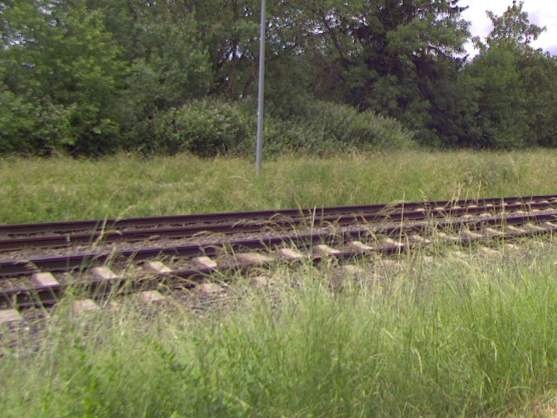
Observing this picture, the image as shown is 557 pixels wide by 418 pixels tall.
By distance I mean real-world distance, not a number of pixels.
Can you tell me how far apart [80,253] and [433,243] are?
485 centimetres

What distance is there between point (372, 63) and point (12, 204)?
3106 cm

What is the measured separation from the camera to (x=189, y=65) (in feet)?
84.4

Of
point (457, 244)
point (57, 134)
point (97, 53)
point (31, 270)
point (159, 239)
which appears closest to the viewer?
point (31, 270)

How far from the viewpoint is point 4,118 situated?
20.1 meters

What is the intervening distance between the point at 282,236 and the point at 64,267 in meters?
3.03

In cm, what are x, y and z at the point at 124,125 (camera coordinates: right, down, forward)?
(-543, -292, 2415)

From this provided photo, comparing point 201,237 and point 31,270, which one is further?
point 201,237

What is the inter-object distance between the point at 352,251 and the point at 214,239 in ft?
8.79

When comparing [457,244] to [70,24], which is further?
[70,24]

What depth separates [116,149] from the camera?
23.7 meters

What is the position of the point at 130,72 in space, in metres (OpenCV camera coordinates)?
(-6.01, -5.46, 27.52)

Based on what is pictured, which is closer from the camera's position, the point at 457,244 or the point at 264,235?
the point at 457,244

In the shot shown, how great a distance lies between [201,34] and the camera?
3122cm

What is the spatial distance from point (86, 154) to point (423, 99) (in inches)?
933

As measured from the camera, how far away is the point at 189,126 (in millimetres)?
24514

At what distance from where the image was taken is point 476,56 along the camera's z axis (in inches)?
1884

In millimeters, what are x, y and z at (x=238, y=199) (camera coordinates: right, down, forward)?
(-996, -268, 17450)

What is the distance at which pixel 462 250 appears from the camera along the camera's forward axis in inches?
373

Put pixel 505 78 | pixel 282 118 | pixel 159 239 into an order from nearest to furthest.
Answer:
pixel 159 239 → pixel 282 118 → pixel 505 78

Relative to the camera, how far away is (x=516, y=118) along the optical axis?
4768cm

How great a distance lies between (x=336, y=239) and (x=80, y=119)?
15.1m

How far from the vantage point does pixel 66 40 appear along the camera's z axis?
2272 cm
